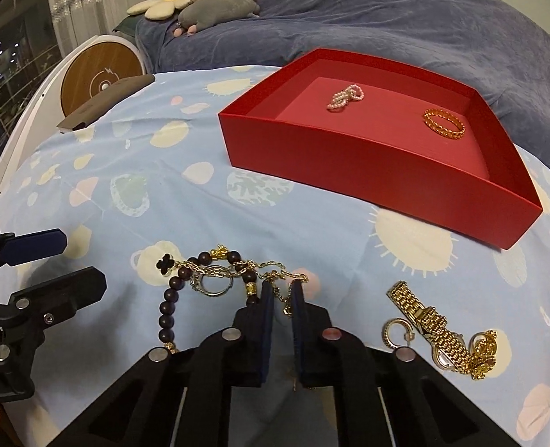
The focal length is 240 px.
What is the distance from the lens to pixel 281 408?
88 millimetres

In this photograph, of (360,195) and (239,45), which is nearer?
(360,195)

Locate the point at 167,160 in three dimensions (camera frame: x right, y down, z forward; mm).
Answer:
(-101, -59, 205)

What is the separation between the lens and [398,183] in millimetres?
133

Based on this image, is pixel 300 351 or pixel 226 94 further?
pixel 226 94

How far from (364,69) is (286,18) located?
3.044ft

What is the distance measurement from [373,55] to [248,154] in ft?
2.19

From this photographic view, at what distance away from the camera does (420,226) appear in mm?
143

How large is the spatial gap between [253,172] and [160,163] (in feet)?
0.31

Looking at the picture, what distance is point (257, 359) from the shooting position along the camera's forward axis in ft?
0.23

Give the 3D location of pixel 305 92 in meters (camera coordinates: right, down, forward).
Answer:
(0.038, -0.168, 0.275)

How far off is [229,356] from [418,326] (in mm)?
99

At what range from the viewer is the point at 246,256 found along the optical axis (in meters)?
0.14

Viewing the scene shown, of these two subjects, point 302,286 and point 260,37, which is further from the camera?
point 260,37

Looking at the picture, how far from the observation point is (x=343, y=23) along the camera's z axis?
28.73 inches

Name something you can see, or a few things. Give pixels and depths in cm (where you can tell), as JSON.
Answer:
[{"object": "fine gold chain", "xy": [281, 274]}, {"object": "beaded bracelet", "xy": [168, 308]}, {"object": "link band", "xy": [425, 316]}, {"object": "red box", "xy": [359, 167], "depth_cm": 13.9}, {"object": "small gold hoop", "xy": [392, 330]}]

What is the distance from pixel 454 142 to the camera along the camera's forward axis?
20.0 centimetres

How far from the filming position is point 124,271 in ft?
0.45
